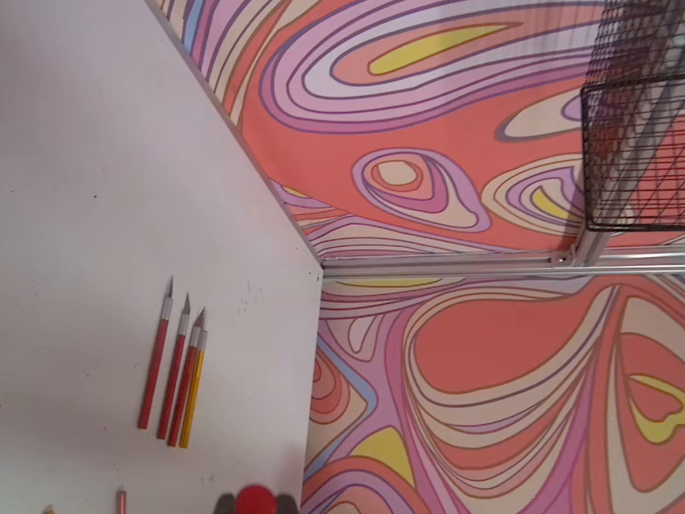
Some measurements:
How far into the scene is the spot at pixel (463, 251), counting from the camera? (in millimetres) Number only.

882

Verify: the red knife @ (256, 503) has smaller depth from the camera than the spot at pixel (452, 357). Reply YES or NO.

YES

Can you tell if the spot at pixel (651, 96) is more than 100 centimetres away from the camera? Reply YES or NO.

NO

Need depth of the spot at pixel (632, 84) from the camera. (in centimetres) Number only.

49.0

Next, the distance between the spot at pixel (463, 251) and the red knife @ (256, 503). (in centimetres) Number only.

83.4

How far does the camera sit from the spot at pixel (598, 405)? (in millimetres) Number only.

756

